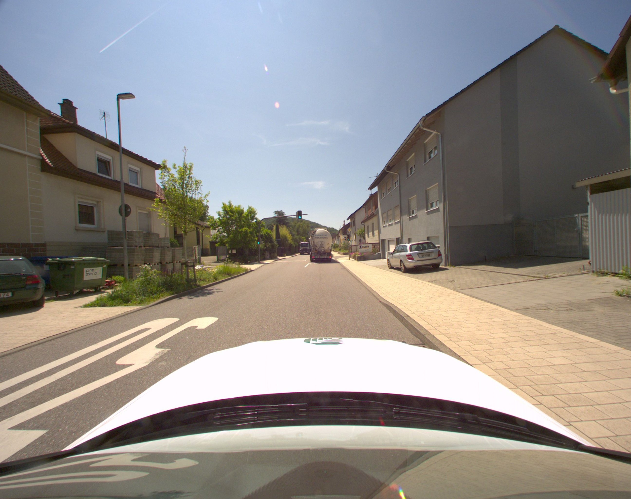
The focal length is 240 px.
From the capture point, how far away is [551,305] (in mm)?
4567

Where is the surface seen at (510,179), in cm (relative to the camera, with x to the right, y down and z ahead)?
(916, -326, 1132)

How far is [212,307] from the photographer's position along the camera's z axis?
6.39 m

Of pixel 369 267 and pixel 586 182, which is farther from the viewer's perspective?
pixel 369 267

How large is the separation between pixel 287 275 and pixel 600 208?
12.5 meters

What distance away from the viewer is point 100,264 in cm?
884

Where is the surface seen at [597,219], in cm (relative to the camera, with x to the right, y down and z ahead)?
(727, -74, 619)

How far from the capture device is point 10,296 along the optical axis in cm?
593

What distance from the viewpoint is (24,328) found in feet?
15.7

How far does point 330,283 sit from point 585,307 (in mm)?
7398

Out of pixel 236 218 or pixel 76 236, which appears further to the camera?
pixel 236 218

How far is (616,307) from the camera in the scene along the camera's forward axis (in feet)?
14.0

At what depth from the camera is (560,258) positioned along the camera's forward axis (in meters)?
8.76

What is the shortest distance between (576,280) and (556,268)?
1.85 metres

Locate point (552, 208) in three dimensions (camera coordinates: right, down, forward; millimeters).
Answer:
(11155, -1864, 11297)

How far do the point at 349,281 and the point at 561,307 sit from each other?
714cm

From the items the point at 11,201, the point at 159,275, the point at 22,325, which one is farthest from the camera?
the point at 11,201

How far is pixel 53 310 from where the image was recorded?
6224mm

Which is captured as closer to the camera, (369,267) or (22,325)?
(22,325)

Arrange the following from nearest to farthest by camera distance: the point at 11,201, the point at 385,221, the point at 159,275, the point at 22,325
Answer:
the point at 22,325 → the point at 159,275 → the point at 11,201 → the point at 385,221

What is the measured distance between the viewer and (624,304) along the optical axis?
4.35 meters

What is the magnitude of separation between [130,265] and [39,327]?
22.3ft

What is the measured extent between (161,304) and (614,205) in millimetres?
12271
